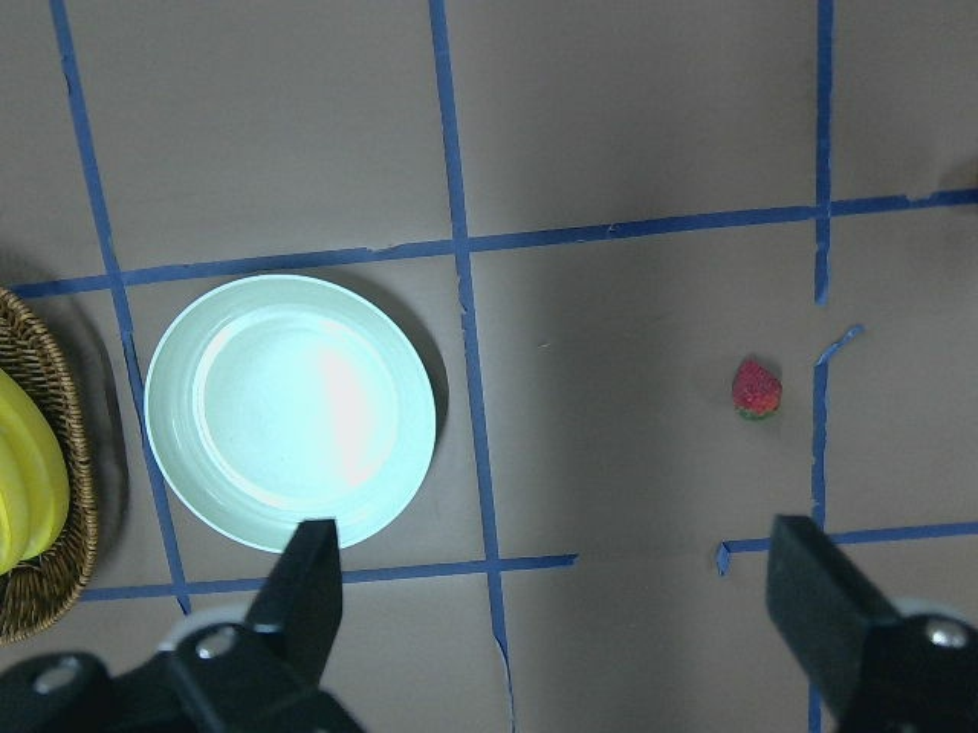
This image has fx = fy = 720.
Prompt: fingertips to the strawberry @ (755, 385) under 100 mm? True or false?
Response: false

Prompt: fingertips to the plate @ (291, 403) under 200 mm? True or false?
Response: false

